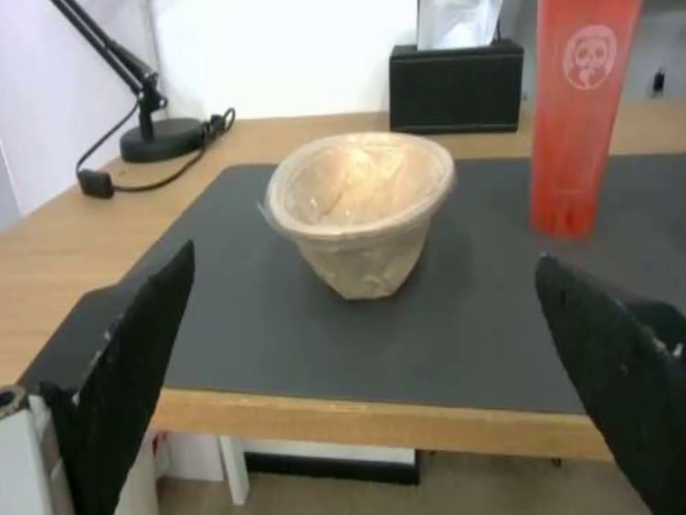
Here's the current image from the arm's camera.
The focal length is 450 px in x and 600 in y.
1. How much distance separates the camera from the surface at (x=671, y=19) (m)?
approximately 2.49 m
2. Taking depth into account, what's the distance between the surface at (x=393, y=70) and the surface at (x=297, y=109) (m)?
approximately 0.26 m
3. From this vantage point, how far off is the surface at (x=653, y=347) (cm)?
approximately 9 cm
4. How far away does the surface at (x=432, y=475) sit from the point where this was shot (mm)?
approximately 1226 mm
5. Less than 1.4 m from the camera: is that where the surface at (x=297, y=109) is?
yes
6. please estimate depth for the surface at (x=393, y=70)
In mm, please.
approximately 679 mm
